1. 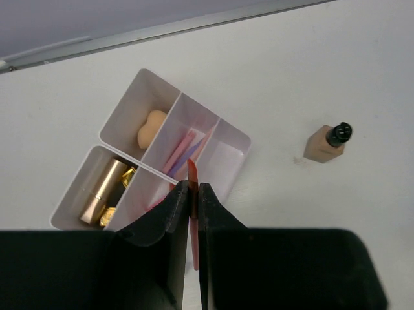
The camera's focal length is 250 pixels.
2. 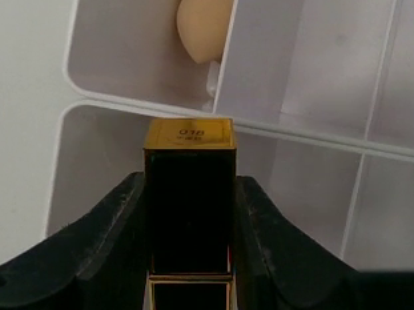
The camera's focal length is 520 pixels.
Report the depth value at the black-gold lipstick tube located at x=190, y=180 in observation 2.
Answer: 5.1 inches.
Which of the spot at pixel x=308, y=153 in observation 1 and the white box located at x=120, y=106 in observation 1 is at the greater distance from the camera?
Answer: The spot at pixel x=308, y=153 in observation 1.
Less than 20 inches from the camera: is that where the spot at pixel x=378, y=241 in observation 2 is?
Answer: Yes.
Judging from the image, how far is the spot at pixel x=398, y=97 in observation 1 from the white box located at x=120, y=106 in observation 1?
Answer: 16.1 inches.
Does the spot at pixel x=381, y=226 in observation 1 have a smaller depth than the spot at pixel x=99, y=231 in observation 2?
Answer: No.
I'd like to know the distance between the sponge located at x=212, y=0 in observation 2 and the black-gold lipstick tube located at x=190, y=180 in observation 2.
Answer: 4.6 inches.
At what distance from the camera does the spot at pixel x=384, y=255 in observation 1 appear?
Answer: 13.5 inches.
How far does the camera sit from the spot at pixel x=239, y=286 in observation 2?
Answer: 4.4 inches.
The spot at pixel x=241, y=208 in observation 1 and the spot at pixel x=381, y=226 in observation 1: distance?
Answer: 7.7 inches.
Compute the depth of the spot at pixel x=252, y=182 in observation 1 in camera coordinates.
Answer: 14.8 inches.
